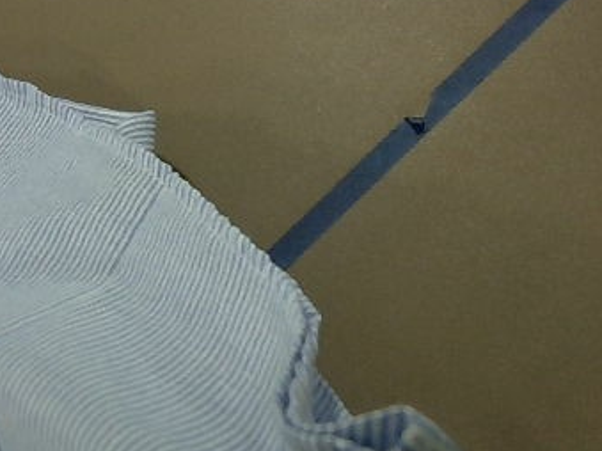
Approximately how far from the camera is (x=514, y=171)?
0.251m

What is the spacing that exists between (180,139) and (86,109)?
44mm

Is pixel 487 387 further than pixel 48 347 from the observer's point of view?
No

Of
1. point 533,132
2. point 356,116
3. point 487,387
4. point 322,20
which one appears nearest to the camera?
point 487,387

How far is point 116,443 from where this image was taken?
235 mm

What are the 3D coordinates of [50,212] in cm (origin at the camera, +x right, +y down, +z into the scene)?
(-8.8, -0.5, 28.9)

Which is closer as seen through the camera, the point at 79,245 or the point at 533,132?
the point at 533,132

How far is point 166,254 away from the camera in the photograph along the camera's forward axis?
0.270 m

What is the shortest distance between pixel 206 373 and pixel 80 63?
0.520 feet

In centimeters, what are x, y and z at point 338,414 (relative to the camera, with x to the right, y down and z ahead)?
(1.1, 5.5, 23.9)

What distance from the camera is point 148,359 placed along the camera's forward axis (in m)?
0.248

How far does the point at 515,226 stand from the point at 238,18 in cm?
13.7

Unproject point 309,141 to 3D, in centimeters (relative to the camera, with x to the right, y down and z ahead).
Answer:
(0.3, -2.9, 27.9)

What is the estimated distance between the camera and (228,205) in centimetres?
28.1

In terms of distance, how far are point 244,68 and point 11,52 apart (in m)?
0.116

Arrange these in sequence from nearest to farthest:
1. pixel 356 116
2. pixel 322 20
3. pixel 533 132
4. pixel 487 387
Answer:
pixel 487 387
pixel 533 132
pixel 356 116
pixel 322 20

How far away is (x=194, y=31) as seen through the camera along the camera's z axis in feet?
1.048

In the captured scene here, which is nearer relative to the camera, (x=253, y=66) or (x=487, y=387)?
(x=487, y=387)

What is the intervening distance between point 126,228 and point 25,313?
4.3 centimetres

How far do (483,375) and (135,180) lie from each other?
13.7 centimetres

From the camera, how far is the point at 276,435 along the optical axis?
223 millimetres

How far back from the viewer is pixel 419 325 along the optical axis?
0.803 feet

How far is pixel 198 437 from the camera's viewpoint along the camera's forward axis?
0.229 metres
